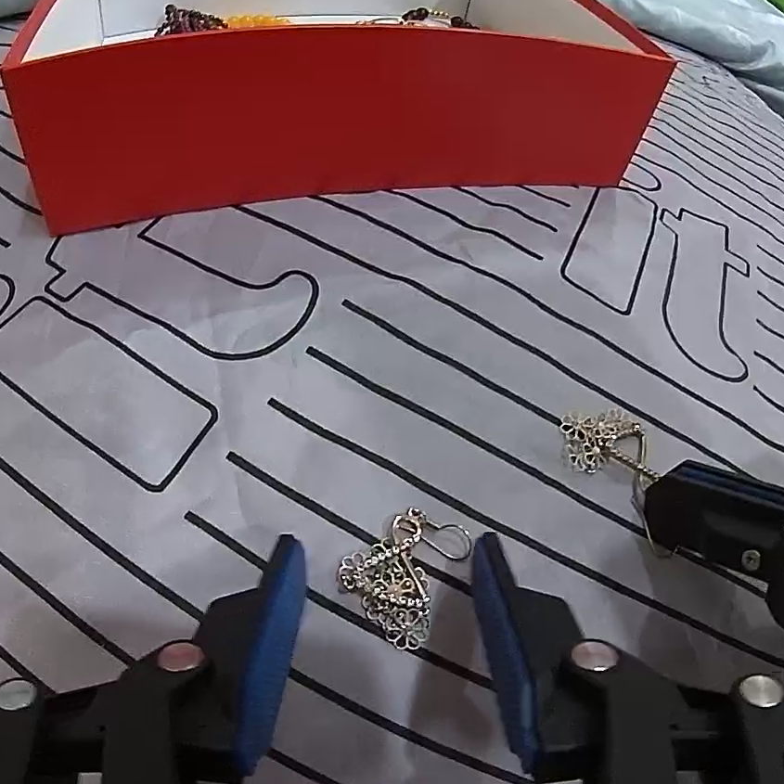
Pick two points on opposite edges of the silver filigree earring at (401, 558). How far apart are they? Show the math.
Physical span ≈ 2.9 cm
Edge pixels: (373, 623), (422, 511)
Apparent span = √((422 − 373)² + (623 − 511)²) = 122 px
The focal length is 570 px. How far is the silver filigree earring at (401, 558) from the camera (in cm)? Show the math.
Depth = focal length × physical span / apparent span = 570 × 2.9 / 122 = 13.5 cm
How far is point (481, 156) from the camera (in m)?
0.191
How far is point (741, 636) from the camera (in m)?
0.131
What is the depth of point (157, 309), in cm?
15.6
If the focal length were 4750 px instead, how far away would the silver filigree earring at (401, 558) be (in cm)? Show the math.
Depth = focal length × physical span / apparent span = 4750 × 2.9 / 122 = 112.9 cm
